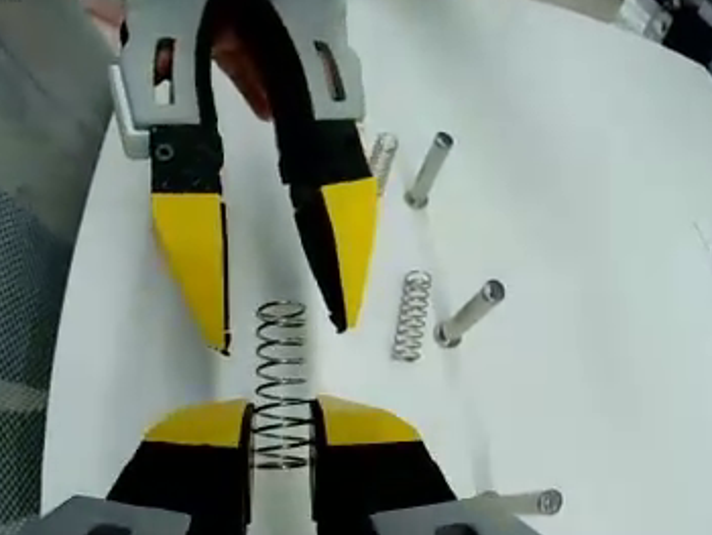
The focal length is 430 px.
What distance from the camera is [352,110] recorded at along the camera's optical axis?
0.472 ft

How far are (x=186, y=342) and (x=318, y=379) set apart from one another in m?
0.070

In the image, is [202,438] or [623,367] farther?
[623,367]

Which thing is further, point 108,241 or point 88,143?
point 88,143

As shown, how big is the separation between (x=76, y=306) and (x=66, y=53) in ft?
0.626

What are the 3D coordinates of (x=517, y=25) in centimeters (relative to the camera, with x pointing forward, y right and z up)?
(50.1, 24.1, 31.9)

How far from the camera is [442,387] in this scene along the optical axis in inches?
8.87

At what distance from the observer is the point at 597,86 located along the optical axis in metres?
0.461

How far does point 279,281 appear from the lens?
9.27 inches

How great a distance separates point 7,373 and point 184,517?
19.7cm

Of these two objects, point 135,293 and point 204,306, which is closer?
point 204,306

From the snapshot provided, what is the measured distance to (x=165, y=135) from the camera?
11.5 centimetres

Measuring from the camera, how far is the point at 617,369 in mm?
254

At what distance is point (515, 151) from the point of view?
0.341 metres

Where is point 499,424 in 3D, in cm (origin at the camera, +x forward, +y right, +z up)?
(22.0, 8.2, -8.7)

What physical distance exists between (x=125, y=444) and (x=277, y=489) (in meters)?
0.075

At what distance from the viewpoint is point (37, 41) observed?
7.98 inches

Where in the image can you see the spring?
(281,354)
